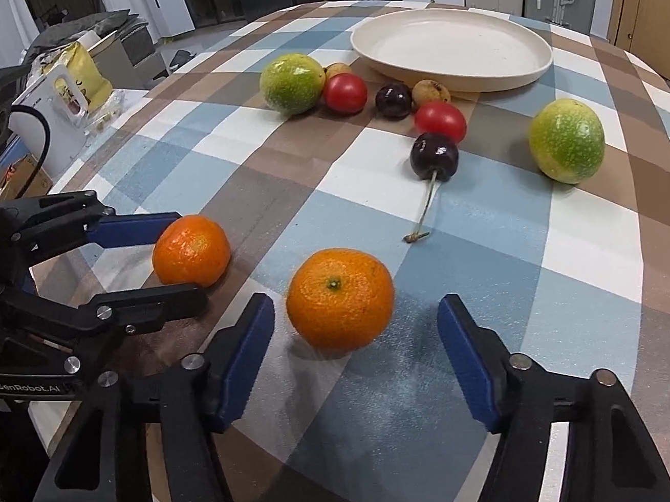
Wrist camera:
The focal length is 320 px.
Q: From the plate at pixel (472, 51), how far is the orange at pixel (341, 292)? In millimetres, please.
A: The distance is about 285 millimetres.
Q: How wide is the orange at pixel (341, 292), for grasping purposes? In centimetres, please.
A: Maybe 3.8 centimetres.
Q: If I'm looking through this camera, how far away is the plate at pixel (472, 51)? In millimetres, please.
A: That's 269 millimetres.
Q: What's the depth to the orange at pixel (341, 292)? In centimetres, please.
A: Somewhere near 10.5 centimetres.
